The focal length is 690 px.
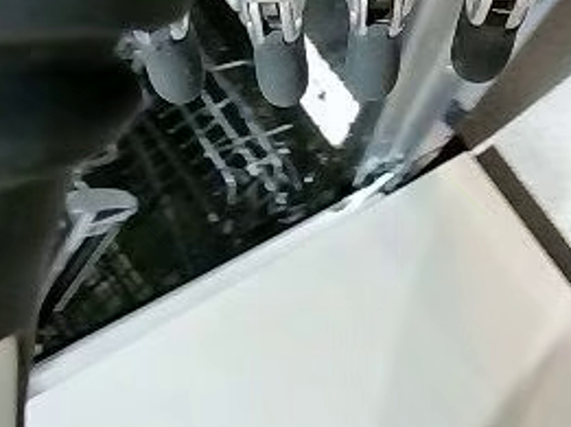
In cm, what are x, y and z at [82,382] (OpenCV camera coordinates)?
(-10.3, 8.5, 34.0)

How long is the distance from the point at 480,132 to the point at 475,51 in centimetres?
56.3

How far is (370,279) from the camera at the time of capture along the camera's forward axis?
52.1 centimetres

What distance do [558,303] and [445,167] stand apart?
6.79 inches

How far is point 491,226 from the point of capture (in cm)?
67.3

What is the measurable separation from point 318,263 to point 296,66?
322 millimetres

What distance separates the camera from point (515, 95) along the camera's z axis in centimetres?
69.8

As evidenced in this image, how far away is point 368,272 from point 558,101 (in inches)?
11.06

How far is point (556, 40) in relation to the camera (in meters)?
0.67

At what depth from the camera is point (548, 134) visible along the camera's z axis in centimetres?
67.9

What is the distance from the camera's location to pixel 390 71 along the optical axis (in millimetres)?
207

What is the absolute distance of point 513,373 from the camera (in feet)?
1.87

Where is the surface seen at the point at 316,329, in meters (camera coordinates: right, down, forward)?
(0.021, 0.078, 0.456)

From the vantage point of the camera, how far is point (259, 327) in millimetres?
430

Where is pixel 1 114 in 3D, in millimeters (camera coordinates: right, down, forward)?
(-23, -8, 58)

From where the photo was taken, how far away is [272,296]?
0.45 meters

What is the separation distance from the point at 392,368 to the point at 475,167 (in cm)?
29.5

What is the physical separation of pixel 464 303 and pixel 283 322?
206 millimetres
